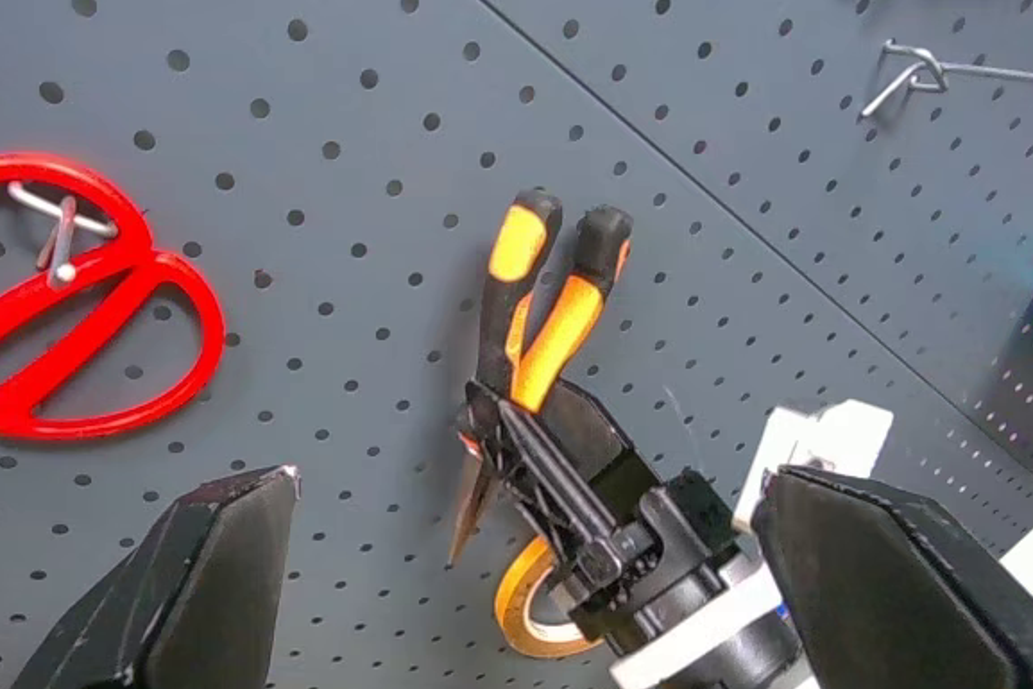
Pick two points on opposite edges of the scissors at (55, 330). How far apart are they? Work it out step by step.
Actual span ≈ 9.3 cm
Edges: (33, 152), (70, 439)
Apparent span = √((70 − 33)² + (439 − 152)²) = 289 px
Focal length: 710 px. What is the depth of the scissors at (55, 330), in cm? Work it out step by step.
Distance = focal length × actual span / apparent span = 710 × 9.3 / 289 = 22.8 cm
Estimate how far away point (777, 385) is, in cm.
36.6
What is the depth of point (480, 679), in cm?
41.5
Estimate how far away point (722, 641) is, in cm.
20.2
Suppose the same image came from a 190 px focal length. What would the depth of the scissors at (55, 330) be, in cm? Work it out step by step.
Distance = focal length × actual span / apparent span = 190 × 9.3 / 289 = 6.1 cm
